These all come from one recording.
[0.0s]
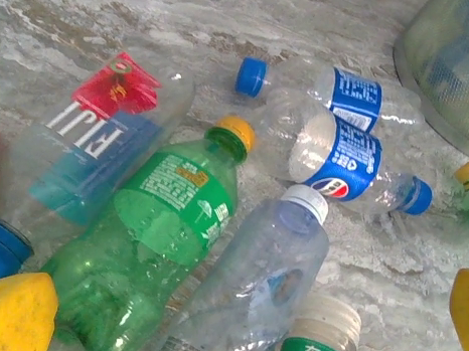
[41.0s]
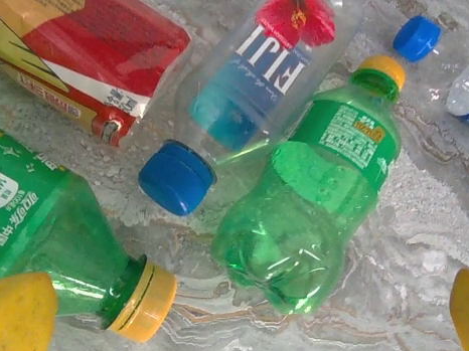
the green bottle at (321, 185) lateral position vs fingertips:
Right by 3.3 cm
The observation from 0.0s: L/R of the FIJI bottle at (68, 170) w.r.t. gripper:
Left
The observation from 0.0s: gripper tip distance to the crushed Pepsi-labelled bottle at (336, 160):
18.7 cm
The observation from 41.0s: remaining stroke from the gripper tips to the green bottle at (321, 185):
9.0 cm
